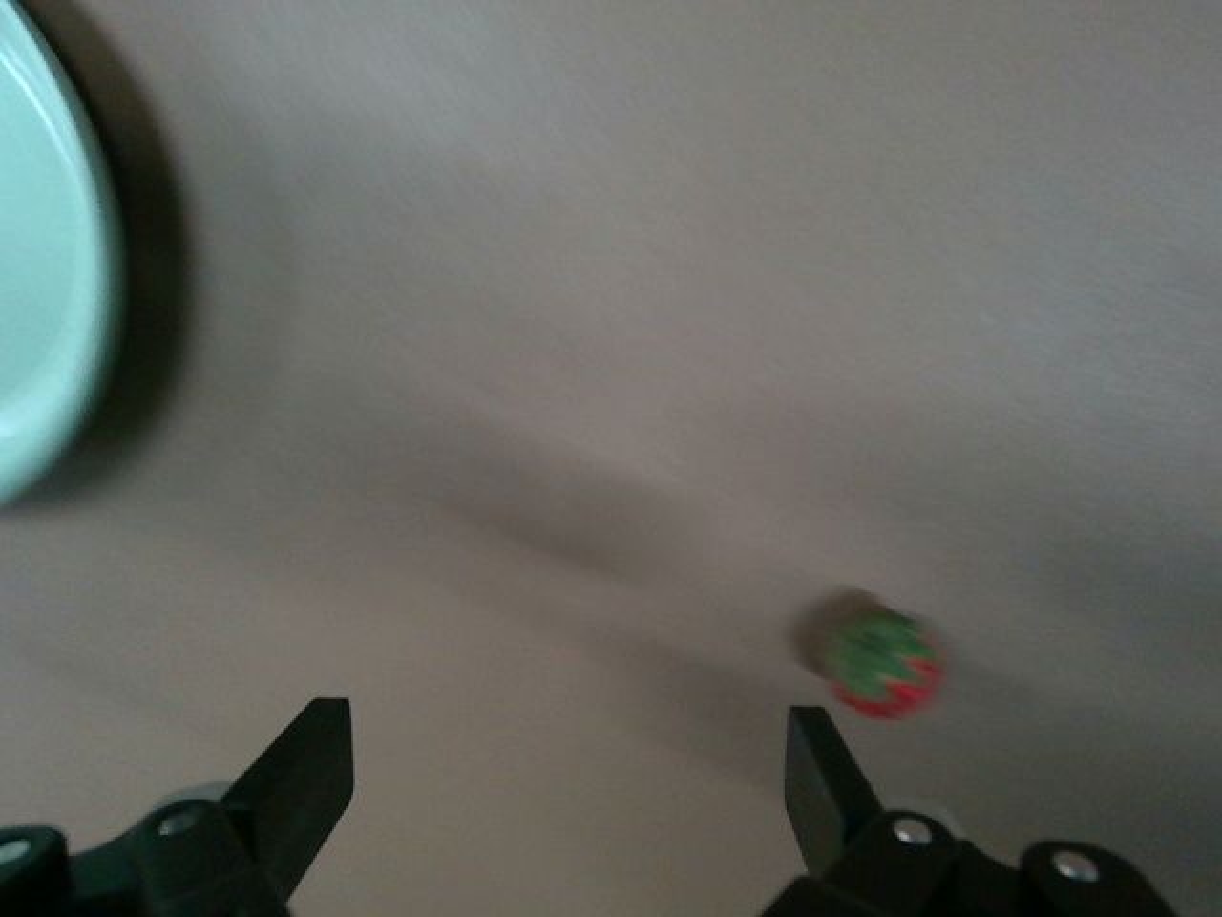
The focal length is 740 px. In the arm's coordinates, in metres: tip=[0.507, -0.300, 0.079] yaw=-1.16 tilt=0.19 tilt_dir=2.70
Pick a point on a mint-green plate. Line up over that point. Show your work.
Mint-green plate: at (62, 268)
Spot straight below the gripper: (621, 601)
Error right in the picture ~ -0.183 m
Error up in the picture ~ 0.113 m
Picture right, in the arm's axes = (cos(yaw), sin(yaw)) = (cos(-1.16), sin(-1.16)) = (0.399, -0.917)
Picture up, in the arm's axes = (-sin(yaw), cos(yaw)) = (0.917, 0.399)
Move = error right * picture right + error up * picture up = -0.183 * (0.399, -0.917) + 0.113 * (0.917, 0.399) = (0.031, 0.213) m
New position = tip + move = (0.507, -0.300) + (0.031, 0.213) = (0.538, -0.087) m
Distance to move = sqrt(0.031**2 + 0.213**2) = 0.215 m
Lined up to begin with (within 0.02 m)? 0.215 >= 0.02, so no
